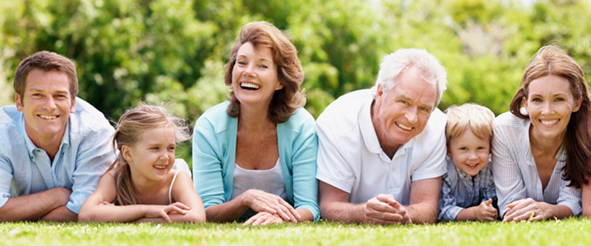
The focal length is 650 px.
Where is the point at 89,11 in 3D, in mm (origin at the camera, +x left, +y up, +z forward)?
(4789, 2590, 15242)

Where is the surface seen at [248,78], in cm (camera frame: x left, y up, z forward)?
(42, 40, 590)

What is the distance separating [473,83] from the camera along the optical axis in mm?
27281

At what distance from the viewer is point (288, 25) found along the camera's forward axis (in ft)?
63.8

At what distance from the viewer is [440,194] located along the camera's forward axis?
6.17 meters

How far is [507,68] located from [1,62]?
19772mm

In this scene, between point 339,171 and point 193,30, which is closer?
point 339,171

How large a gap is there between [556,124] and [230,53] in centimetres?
304

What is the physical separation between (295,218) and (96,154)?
204 centimetres

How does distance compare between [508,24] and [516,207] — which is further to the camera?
[508,24]

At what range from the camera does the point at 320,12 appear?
19.5m

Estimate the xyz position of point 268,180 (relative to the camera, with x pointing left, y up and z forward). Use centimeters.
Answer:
(25, -55, 619)

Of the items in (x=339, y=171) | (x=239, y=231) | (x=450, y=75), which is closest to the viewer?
(x=239, y=231)

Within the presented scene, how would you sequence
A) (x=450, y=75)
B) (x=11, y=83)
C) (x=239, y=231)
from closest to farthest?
1. (x=239, y=231)
2. (x=11, y=83)
3. (x=450, y=75)

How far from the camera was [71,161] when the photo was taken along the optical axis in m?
6.15

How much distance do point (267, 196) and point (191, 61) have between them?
1299cm

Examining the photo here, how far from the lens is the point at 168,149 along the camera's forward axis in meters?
6.00

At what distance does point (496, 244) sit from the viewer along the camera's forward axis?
4.17 metres

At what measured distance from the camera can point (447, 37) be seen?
30.4 m

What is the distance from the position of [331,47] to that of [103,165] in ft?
47.7

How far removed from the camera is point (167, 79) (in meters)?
16.2

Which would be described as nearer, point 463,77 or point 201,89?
point 201,89

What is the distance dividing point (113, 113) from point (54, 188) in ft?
35.0
